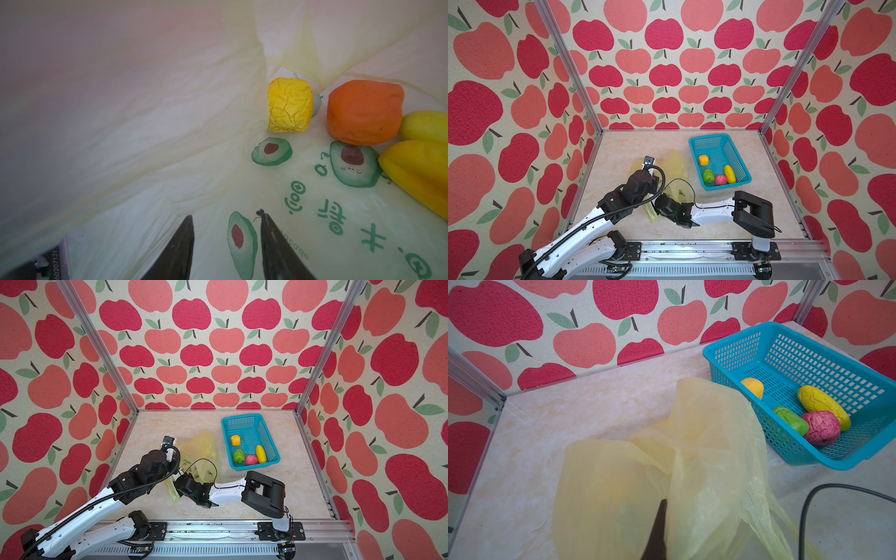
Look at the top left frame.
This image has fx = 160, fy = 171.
The wrinkly yellow fruit at (289, 105) lies to the gripper's right.
The approach depth from the fingertips to the chunky orange fruit at (363, 111) is about 10.7 cm.
The lateral offset of the chunky orange fruit at (363, 111) from the gripper fingertips is 16.0 cm to the right.
Seen from the wrist camera, the wrinkly yellow fruit at (289, 105) sits off the gripper axis vertically, at 3.2 cm up.
Ignoring sideways offset, the wrinkly yellow fruit at (289, 105) is ahead of the fingertips along the approach axis by 11.6 cm.
